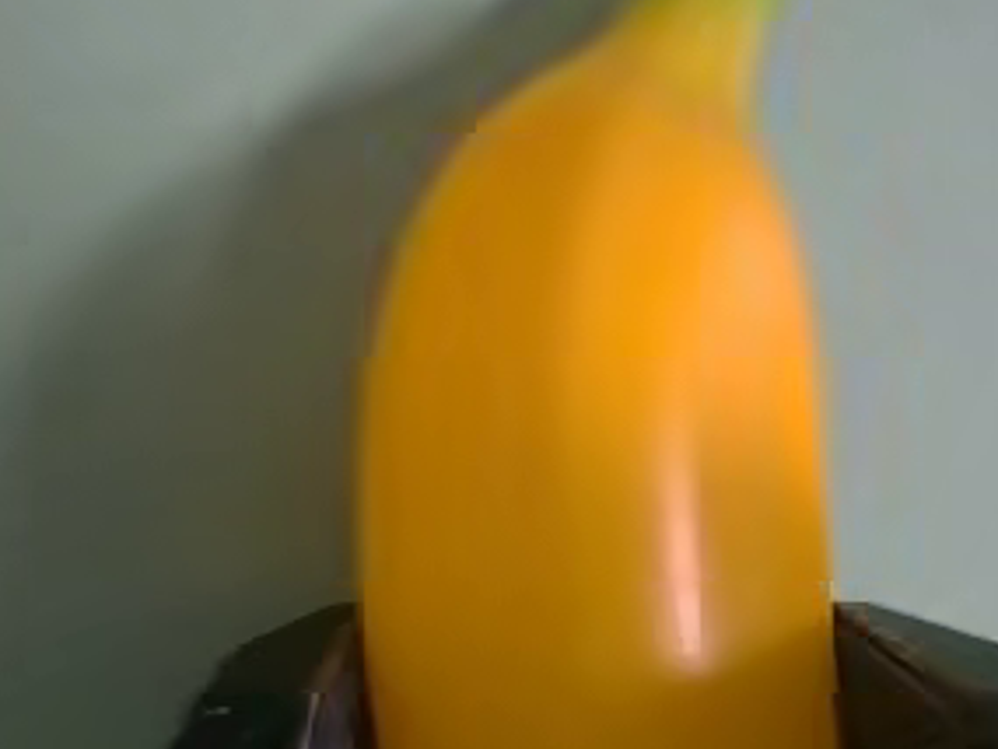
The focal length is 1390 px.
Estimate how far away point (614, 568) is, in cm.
8.9
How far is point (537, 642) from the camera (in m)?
0.090
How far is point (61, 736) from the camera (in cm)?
9.7
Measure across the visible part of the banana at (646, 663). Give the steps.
True size ≈ 3.3 cm
Edge pixels: (374, 700), (832, 639)
Size in the image = sqrt((832 - 374)^2 + (700 - 639)^2) = 462 px
